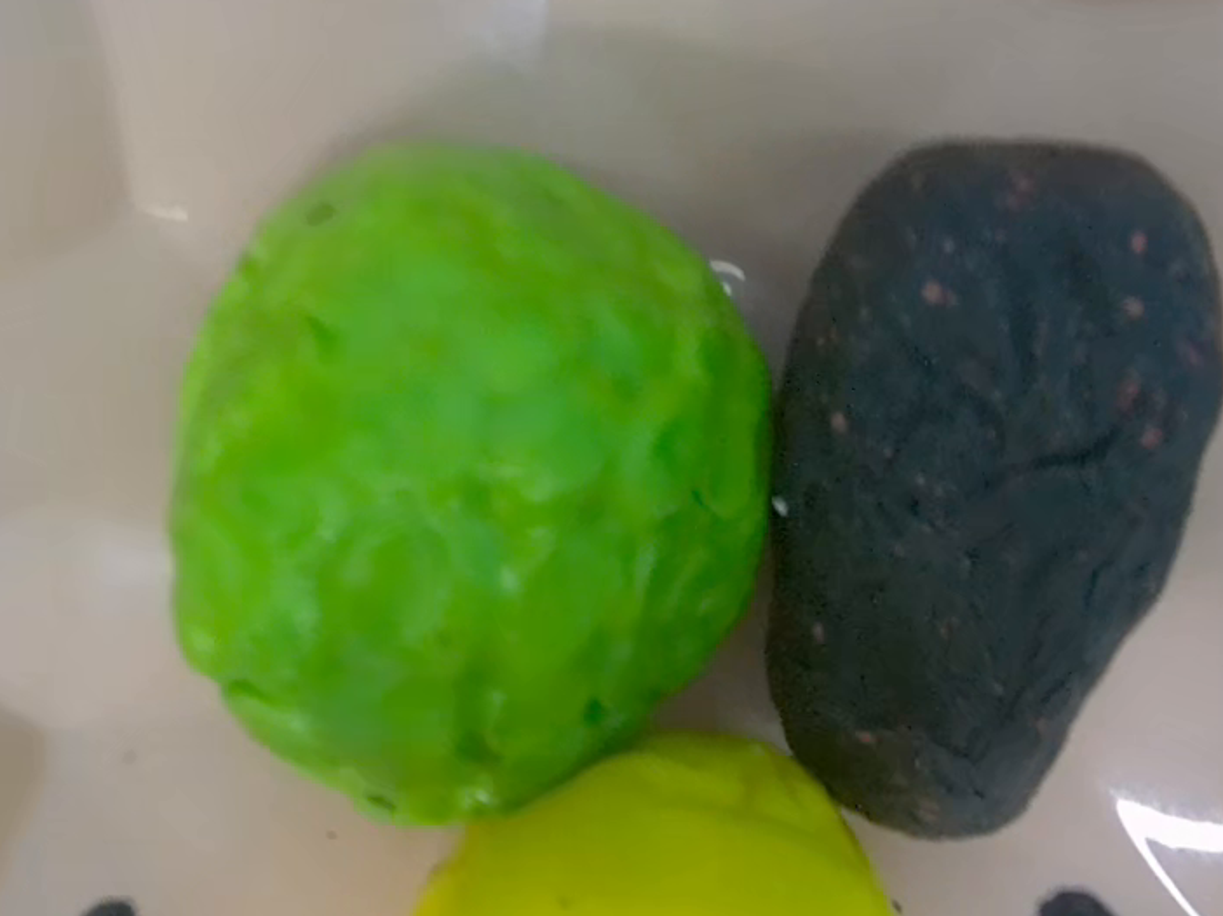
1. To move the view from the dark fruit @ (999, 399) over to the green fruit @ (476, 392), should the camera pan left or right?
left
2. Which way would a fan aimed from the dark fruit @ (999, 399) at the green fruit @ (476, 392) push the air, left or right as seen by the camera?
left
